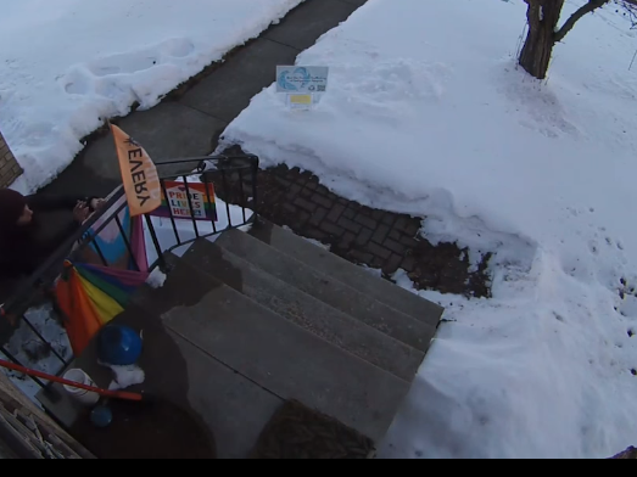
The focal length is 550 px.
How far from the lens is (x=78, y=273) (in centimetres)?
366

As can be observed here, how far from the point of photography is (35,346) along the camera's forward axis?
4.57 metres

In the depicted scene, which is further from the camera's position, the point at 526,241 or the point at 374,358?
the point at 526,241

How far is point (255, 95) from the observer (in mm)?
7919

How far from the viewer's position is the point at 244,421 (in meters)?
3.60

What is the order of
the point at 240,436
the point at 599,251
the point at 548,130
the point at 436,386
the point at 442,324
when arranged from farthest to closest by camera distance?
the point at 548,130 → the point at 599,251 → the point at 442,324 → the point at 436,386 → the point at 240,436

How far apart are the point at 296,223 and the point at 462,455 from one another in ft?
10.6

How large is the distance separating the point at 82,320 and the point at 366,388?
2.08 metres

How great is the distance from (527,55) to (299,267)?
17.8 feet

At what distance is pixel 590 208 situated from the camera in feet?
22.8

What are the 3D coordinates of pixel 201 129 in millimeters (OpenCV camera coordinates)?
(-1593, -1483, 7416)

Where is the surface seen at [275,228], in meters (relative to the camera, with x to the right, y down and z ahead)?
(-0.46, -0.11, 5.83)

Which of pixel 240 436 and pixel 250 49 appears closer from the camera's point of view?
pixel 240 436

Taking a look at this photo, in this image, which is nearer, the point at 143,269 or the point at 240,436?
the point at 240,436

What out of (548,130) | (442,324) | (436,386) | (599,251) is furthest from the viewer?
(548,130)

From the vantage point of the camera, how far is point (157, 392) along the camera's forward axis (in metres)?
3.67

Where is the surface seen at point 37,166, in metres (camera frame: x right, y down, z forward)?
(-3.34, -0.86, 6.33)

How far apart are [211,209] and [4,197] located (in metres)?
1.76

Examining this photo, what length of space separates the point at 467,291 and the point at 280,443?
10.5ft

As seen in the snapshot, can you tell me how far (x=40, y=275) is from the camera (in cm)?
339

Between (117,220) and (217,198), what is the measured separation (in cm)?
239

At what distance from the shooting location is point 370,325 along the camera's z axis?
15.4 ft

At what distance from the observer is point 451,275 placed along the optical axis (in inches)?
243
